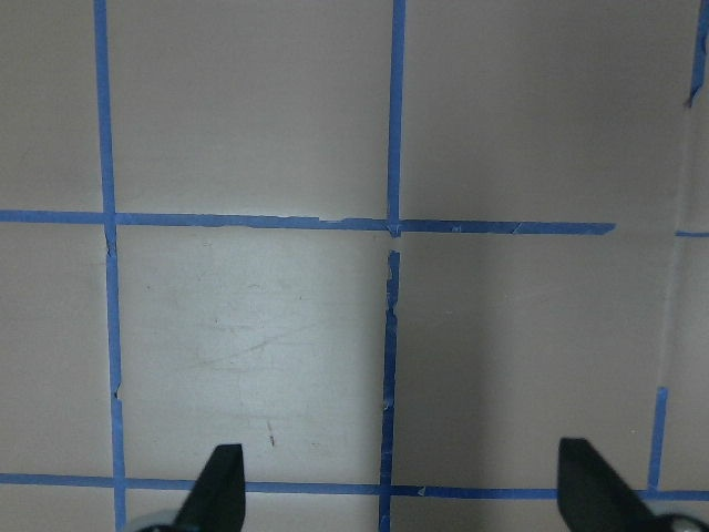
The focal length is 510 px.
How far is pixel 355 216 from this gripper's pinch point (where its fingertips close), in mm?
290

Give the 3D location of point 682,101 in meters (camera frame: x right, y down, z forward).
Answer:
(0.265, -0.136, 0.416)

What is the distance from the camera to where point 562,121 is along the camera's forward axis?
0.419 meters

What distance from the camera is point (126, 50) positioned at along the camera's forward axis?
41.4cm

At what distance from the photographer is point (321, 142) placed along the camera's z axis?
1.388 ft

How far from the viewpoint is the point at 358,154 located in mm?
424

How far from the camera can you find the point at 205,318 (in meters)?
0.445

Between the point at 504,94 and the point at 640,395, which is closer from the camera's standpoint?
the point at 504,94

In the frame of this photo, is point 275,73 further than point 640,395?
No

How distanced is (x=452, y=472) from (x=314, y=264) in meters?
0.225

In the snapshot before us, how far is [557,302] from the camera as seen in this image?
440 millimetres

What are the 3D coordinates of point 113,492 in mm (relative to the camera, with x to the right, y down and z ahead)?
(-223, 205, 468)

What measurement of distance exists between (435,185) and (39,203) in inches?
13.13

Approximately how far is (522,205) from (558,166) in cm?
4.3

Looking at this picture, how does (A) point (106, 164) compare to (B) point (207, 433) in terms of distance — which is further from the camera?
(B) point (207, 433)

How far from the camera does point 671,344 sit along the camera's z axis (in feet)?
1.459

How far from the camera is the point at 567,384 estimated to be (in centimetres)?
45.0

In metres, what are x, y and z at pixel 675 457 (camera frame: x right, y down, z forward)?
(0.285, 0.170, 0.459)

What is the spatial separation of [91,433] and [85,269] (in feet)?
0.488

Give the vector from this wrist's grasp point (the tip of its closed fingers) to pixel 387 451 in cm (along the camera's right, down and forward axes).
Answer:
(1.4, 10.7, 30.0)

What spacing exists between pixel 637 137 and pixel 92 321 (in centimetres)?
48.5

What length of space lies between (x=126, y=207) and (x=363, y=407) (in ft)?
0.871

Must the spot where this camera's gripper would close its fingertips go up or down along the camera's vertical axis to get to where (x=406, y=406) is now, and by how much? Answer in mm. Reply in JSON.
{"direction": "down", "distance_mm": 65}

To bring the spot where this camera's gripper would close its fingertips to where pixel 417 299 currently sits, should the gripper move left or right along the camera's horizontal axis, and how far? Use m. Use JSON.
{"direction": "right", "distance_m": 0.039}

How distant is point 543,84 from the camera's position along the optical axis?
415mm
